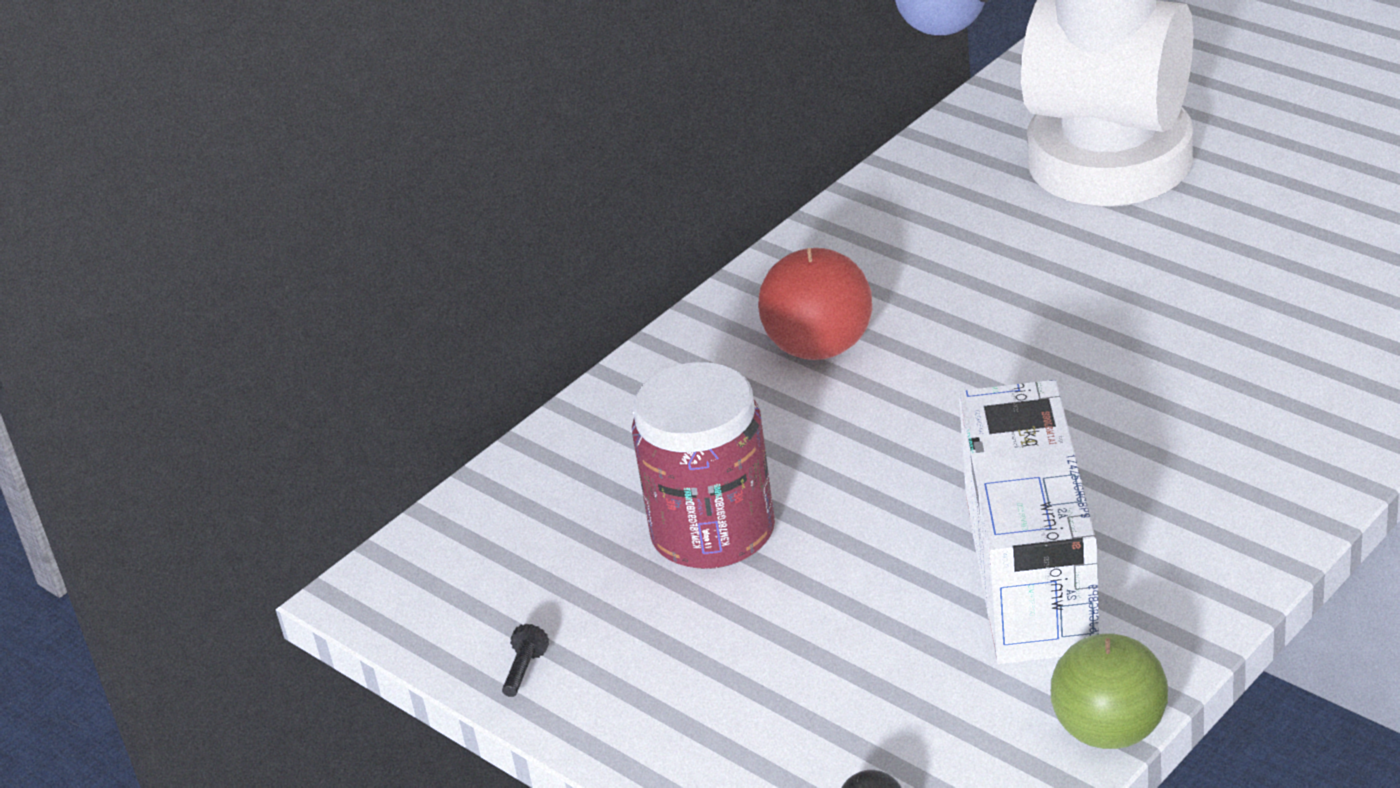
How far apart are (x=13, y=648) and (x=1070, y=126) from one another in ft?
5.293

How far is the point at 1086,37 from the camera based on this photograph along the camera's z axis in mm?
1826

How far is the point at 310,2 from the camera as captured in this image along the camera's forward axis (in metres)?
1.821

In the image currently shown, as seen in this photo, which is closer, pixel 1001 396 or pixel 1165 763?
pixel 1165 763

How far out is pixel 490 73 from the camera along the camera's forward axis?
199.1cm

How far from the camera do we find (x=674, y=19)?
84.31 inches

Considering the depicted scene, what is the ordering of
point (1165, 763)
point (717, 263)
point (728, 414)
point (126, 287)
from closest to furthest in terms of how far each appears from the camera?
point (1165, 763) < point (728, 414) < point (126, 287) < point (717, 263)

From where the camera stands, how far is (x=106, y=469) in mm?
1826

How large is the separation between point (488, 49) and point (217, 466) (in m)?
0.393

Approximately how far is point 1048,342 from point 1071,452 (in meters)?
0.253

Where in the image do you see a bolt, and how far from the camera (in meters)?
(525, 649), 1.558 meters

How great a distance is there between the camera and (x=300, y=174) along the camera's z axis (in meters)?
1.872

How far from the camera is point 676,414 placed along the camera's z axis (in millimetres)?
1567

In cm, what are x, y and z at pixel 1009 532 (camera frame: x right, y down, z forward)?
(18.3, 8.2, 147.4)

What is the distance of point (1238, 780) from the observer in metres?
2.569

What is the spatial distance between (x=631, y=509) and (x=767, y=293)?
0.627 feet

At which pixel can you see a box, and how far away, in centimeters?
[1028,520], 148.0 centimeters

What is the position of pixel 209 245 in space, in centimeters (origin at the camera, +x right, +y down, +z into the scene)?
(-36.0, -10.9, 182.7)

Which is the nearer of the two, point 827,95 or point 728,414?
point 728,414
